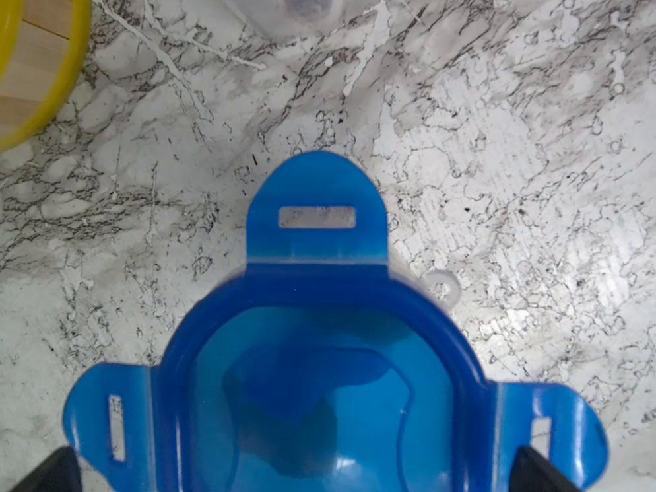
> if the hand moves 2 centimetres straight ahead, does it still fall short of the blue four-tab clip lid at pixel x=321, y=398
no
